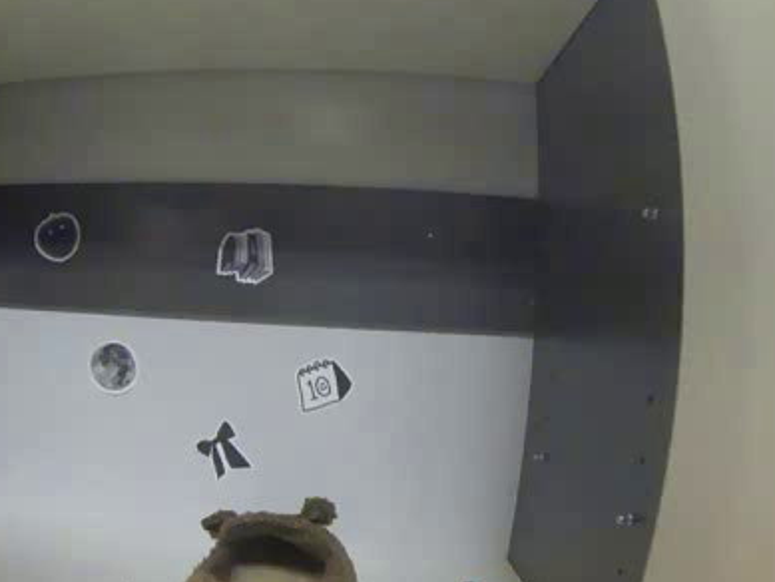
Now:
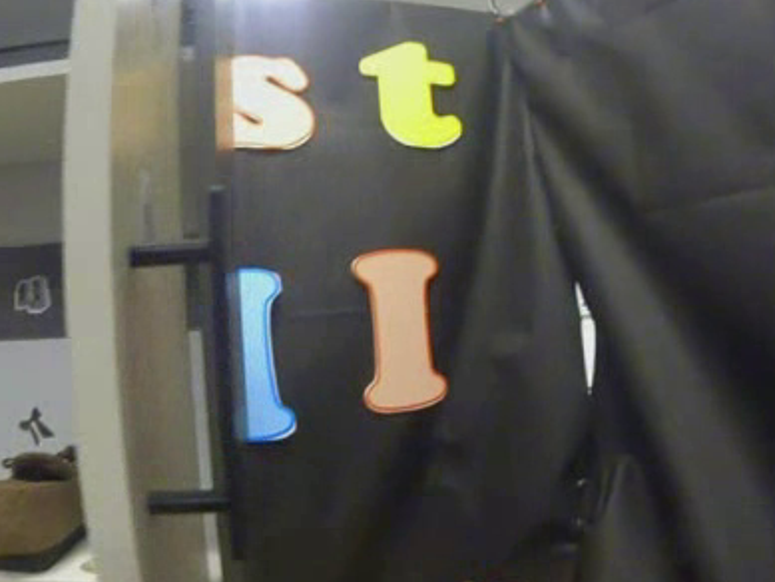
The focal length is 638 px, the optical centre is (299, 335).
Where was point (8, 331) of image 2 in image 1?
[196, 305]
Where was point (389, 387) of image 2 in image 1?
hidden
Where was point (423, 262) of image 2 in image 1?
hidden
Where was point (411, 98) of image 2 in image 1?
hidden
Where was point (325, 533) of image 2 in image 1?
out of view
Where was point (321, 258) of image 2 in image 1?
hidden
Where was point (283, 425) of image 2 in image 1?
hidden
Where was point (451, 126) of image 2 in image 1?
hidden
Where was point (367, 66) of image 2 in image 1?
hidden
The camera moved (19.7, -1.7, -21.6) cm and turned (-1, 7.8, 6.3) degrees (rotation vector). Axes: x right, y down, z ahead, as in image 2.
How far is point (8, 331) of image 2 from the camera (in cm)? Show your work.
Match in image 1: (196, 305)
Lens distortion: too large to triangulate
Estimated depth: about 70.1 cm
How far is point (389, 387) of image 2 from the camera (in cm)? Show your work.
Match in image 1: hidden, so can't triangulate
Estimated depth: about 115.4 cm
